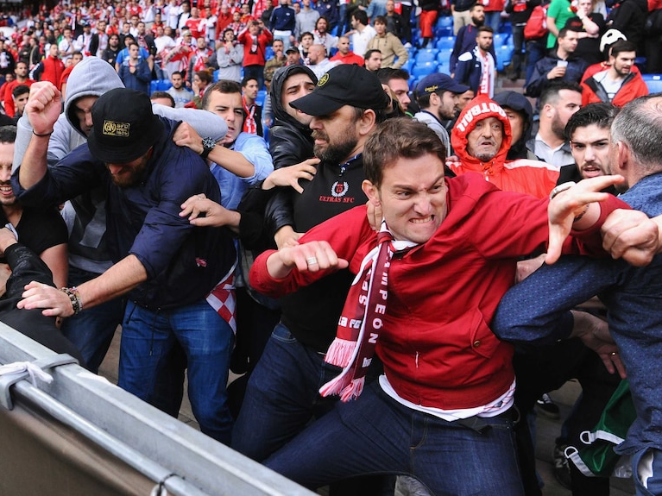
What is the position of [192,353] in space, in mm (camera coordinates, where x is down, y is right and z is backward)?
(476, -629, -2832)

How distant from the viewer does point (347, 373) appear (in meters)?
1.94

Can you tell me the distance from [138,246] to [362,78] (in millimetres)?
1105

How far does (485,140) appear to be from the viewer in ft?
10.9

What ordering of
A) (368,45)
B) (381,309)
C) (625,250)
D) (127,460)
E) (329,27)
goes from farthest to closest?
(329,27) → (368,45) → (381,309) → (625,250) → (127,460)

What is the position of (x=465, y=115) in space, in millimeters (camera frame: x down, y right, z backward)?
(-713, 722, -3374)

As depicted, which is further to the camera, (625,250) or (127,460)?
(625,250)

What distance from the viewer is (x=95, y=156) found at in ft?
8.32

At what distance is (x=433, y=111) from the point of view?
545cm

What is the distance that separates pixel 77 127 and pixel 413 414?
2078mm

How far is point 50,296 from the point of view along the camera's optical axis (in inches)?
86.5

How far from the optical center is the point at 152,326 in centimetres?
286

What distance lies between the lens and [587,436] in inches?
90.9

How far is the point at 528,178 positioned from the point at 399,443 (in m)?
1.84

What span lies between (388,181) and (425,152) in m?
0.14

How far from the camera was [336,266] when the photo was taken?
195 centimetres

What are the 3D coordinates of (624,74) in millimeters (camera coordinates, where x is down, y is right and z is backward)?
(-1694, 2865, -6155)

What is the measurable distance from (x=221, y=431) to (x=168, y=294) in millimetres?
701

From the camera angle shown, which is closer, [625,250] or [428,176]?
[625,250]

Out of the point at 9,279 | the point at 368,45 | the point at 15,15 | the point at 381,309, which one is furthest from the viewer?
the point at 15,15

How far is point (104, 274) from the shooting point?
239cm

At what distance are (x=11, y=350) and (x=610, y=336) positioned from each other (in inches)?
70.5
